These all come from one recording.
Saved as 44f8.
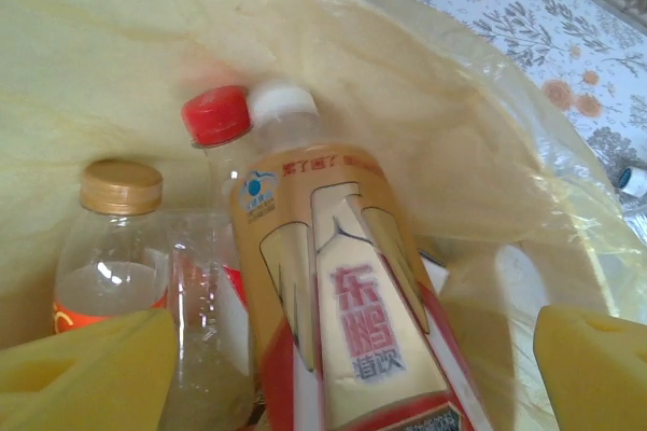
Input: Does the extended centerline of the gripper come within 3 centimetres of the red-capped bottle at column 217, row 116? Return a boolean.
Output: False
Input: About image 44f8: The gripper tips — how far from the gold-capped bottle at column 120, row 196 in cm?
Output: 16.5 centimetres.
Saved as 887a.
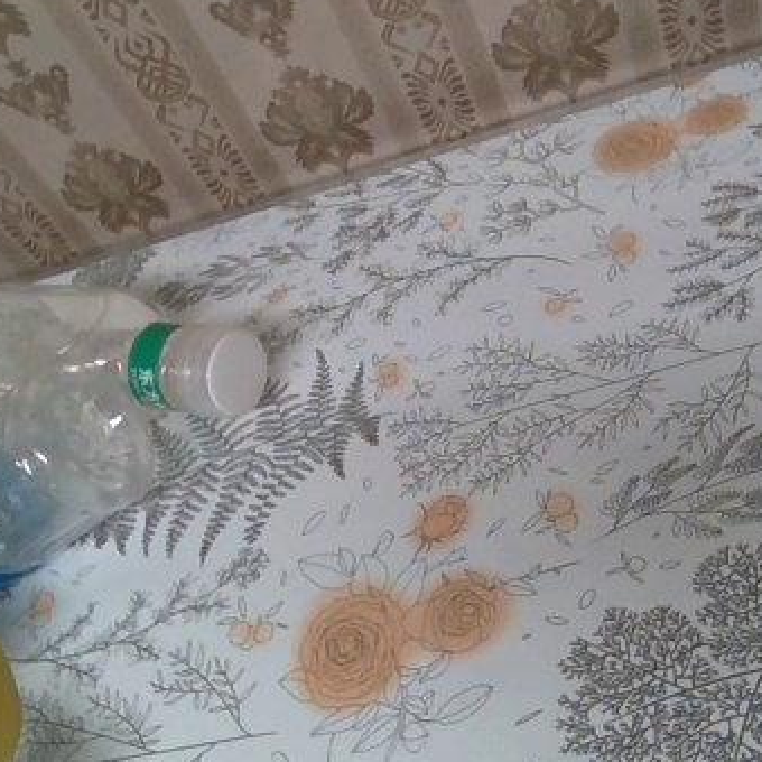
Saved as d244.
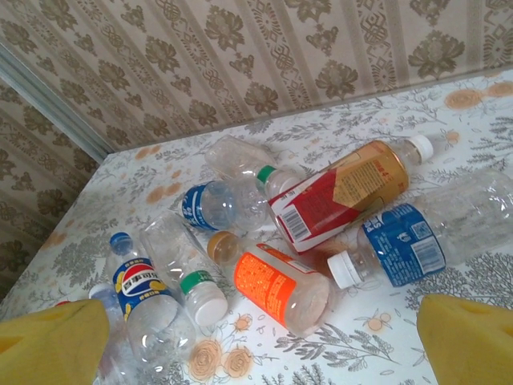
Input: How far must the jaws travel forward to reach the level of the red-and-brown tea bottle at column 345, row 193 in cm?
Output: 20.9 centimetres.
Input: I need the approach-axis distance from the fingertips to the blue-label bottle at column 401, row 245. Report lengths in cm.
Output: 13.8 centimetres.
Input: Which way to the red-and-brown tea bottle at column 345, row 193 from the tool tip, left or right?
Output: Right.
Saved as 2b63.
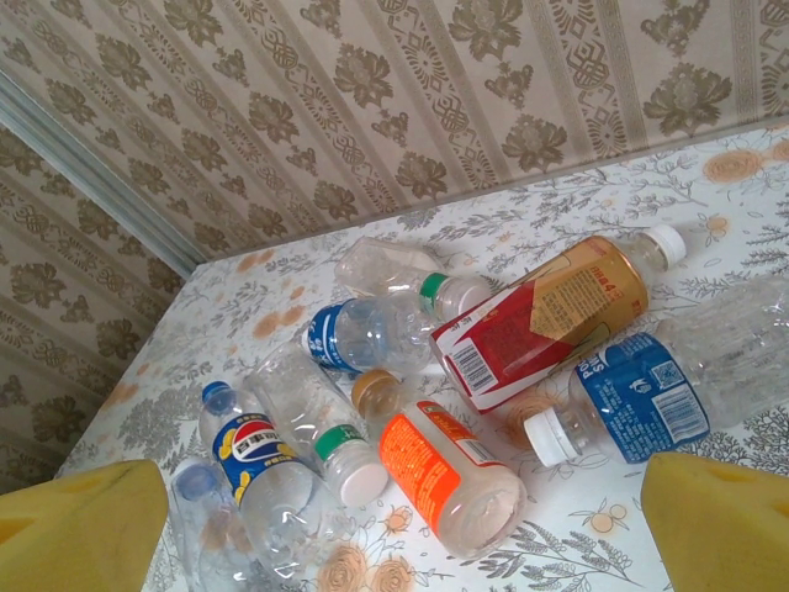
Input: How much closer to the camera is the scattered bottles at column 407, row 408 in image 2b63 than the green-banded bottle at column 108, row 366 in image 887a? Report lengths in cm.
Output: 5.6 centimetres.
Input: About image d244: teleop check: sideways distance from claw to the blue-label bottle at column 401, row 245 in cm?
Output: 11.4 centimetres right.
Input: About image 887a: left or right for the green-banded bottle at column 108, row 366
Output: Left.
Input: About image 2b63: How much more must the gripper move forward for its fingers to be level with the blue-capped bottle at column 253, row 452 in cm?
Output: 21.7 centimetres.
